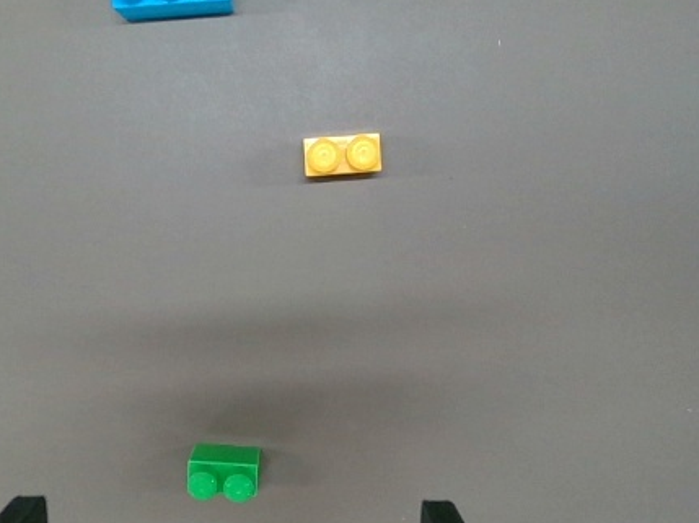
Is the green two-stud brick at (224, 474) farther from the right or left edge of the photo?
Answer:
Right.
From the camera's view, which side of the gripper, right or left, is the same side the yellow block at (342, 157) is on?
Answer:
Right.
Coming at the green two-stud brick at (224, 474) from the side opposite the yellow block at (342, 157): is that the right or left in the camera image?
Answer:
Left.
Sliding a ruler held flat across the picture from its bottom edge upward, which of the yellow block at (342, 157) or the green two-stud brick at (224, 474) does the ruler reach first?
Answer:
The green two-stud brick.
